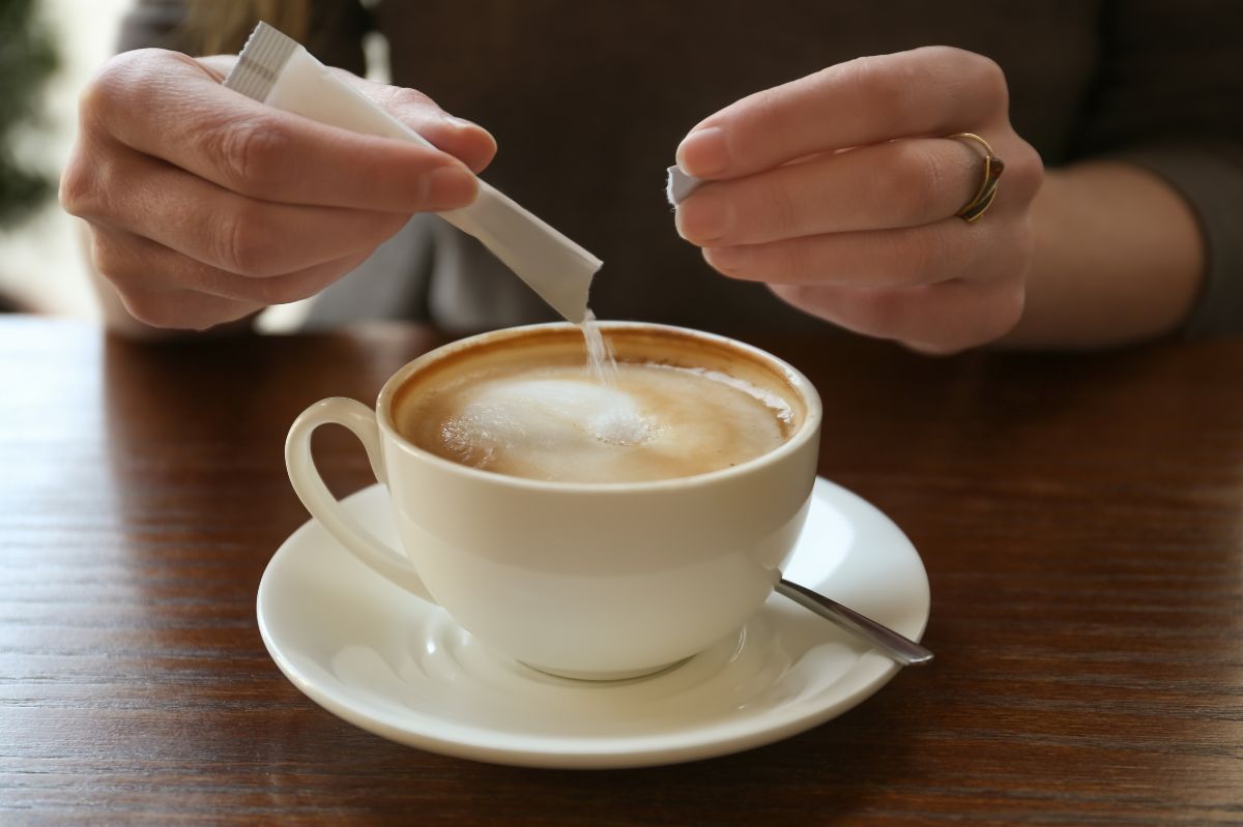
Q: How far apart, point to point, are the white paper sachet at column 479, row 219 and the white coffee cup at column 577, row 532?
A: 3.3 in.
Q: Estimate the true distance between the metal teaspoon at column 857, row 625 and the white saucer at column 576, row 718.
A: 2.7 in.
Q: What depth does the camera see the white coffee cup at?
A: 13.7 in.
Q: I'd like the distance from the camera to the white paper sachet at column 479, row 219.
A: 15.2 in.
Q: Tell me the distance from the viewpoint to the gold ring.
A: 17.7 in.
Q: Which of the point at column 883, row 644 and the point at column 218, row 469 is the camera farther from?
A: The point at column 218, row 469.
Q: is the metal teaspoon closer than 11 in to the camera
Return a boolean.
A: False
